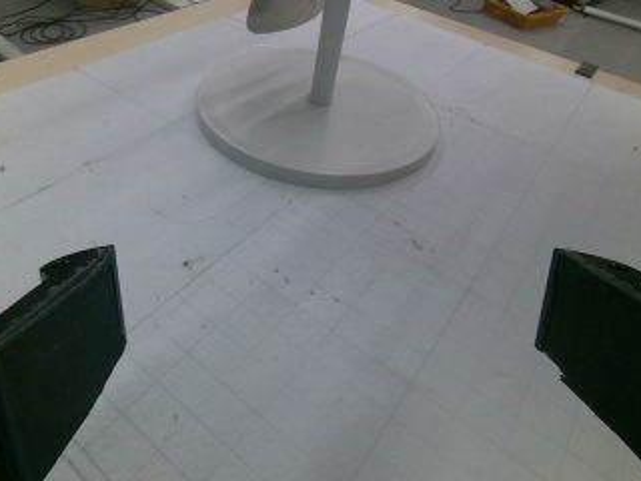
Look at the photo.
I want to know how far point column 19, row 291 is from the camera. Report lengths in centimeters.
21.8 centimeters
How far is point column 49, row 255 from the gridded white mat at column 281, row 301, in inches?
5.3 inches
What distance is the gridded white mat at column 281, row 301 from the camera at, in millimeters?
241 millimeters
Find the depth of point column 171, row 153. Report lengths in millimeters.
316 millimeters
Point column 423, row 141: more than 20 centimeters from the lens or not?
yes
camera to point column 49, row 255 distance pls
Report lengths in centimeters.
23.6 centimeters
